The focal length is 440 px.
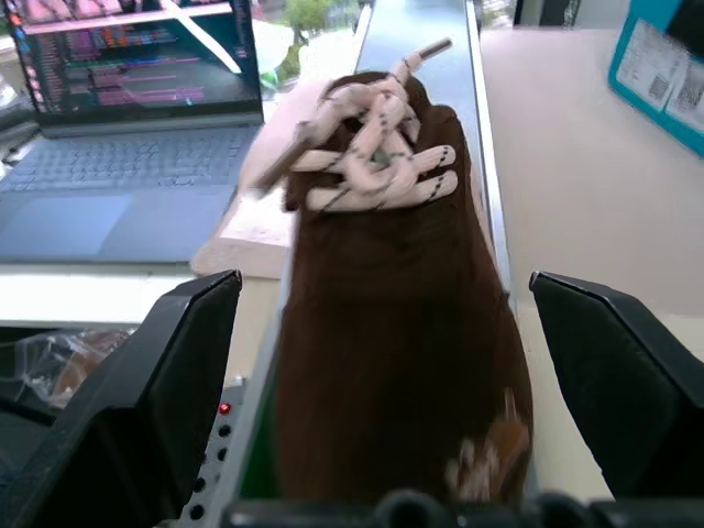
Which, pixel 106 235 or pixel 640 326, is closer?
pixel 640 326

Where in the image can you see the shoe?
(385, 329)

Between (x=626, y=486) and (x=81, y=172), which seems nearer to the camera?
(x=626, y=486)

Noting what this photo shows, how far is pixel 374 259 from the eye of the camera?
144 millimetres

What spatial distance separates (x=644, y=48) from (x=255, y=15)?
0.404m

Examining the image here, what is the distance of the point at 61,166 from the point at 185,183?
0.614 ft

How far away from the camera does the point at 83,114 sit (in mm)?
571

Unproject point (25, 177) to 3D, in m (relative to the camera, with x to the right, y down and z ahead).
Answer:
(-0.401, -0.108, 0.526)

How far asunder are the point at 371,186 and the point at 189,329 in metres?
0.077

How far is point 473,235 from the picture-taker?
0.484ft

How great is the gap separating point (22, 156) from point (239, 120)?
0.293 m

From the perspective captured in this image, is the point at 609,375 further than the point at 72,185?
No

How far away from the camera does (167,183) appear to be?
485mm

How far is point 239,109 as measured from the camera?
0.547m

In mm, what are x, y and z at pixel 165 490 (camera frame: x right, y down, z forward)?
(-29, 35, 67)

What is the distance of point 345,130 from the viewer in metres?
0.143

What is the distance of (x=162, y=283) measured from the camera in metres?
0.392

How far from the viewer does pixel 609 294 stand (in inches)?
3.19
